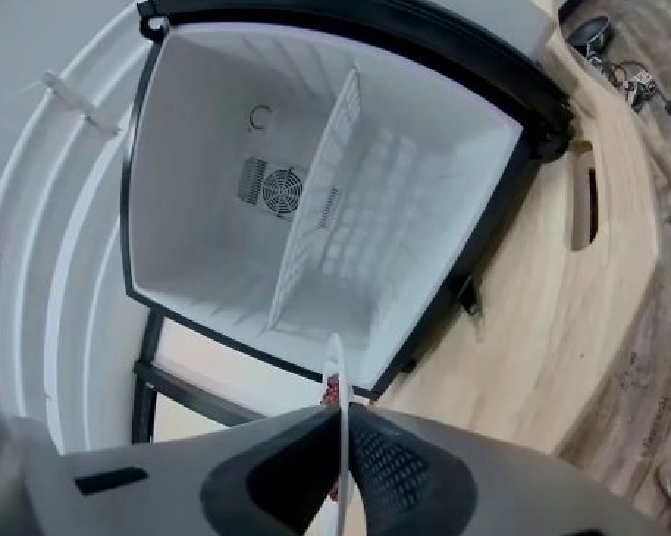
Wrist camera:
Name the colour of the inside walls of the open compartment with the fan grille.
white

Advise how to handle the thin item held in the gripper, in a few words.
Keep it level so nothing spills.

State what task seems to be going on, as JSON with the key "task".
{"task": "putting a plate of red food into a small fridge"}

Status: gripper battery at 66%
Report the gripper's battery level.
66%

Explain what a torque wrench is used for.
A torque wrench is used to tighten a bolt or nut to a specific torque.

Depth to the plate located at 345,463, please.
8.6 cm.

